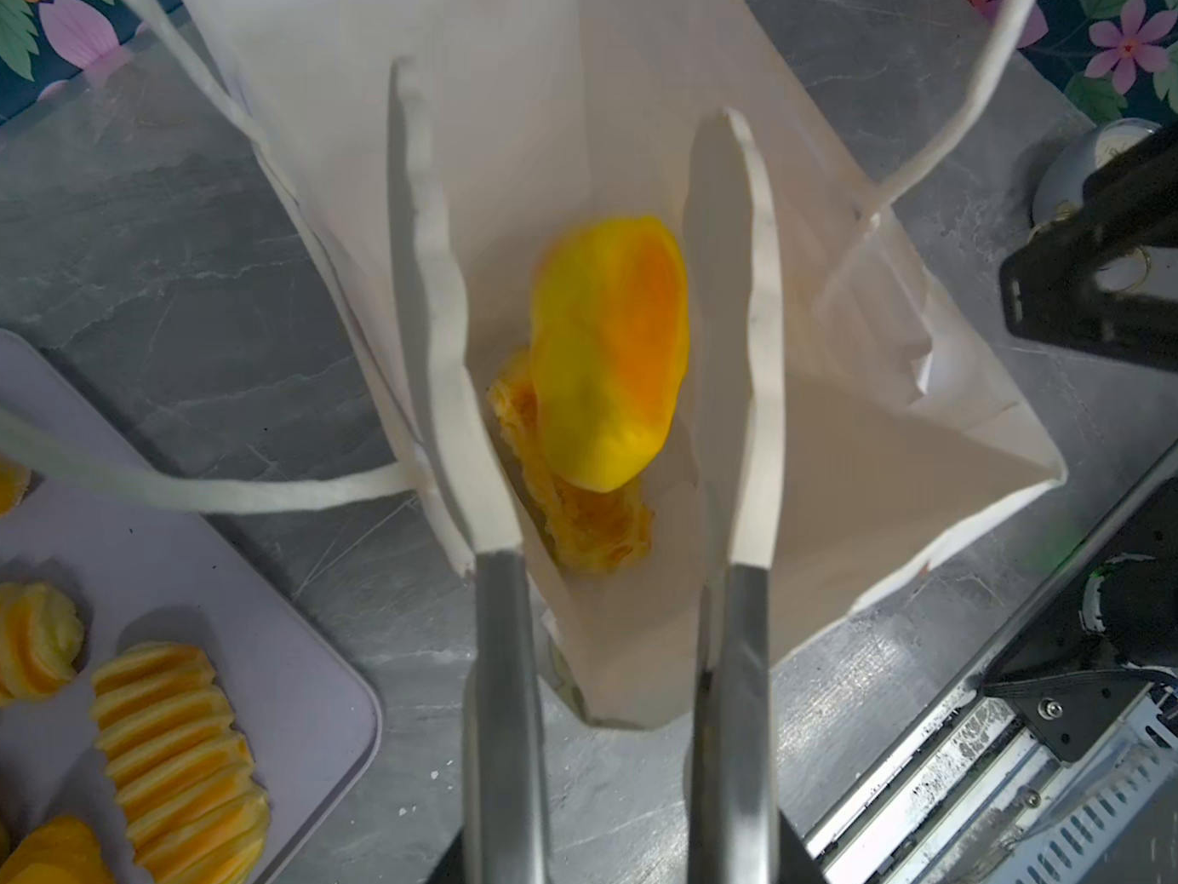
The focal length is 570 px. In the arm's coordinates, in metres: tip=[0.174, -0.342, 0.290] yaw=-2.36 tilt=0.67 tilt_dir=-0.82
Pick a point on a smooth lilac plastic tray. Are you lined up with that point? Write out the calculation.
Smooth lilac plastic tray: pixel (268, 611)
Going straight down, the gripper lands at: (609, 689)
Error right in the picture ≈ -0.219 m
Error up in the picture ≈ 0.047 m
Picture right, in the arm's axes = (cos(yaw), sin(yaw)) = (cos(-2.36), sin(-2.36)) = (-0.710, -0.704)
Picture up, in the arm's axes = (-sin(yaw), cos(yaw)) = (0.704, -0.710)
Move = error right * picture right + error up * picture up = -0.219 * (-0.710, -0.704) + 0.047 * (0.704, -0.710) = (0.189, 0.121) m
Goal = tip + move = (0.174, -0.342) + (0.189, 0.121) = (0.363, -0.221) m
Length of the move = sqrt(0.189^2 + 0.121^2) = 0.224 m
Lined up (within 0.02 m)? 0.224 >= 0.02, so no
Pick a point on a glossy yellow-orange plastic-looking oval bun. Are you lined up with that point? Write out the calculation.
Glossy yellow-orange plastic-looking oval bun: pixel (609, 345)
Going straight down, the gripper lands at: (609, 689)
Error right in the picture ≈ -0.003 m
Error up in the picture ≈ 0.105 m
Picture right, in the arm's axes = (cos(yaw), sin(yaw)) = (cos(-2.36), sin(-2.36)) = (-0.710, -0.704)
Picture up, in the arm's axes = (-sin(yaw), cos(yaw)) = (0.704, -0.710)
Move = error right * picture right + error up * picture up = -0.003 * (-0.710, -0.704) + 0.105 * (0.704, -0.710) = (0.076, -0.072) m
Goal = tip + move = (0.174, -0.342) + (0.076, -0.072) = (0.250, -0.414) m
Length of the move = sqrt(0.076^2 + (-0.072)^2) = 0.105 m
Lined up (within 0.02 m)? 0.105 >= 0.02, so no
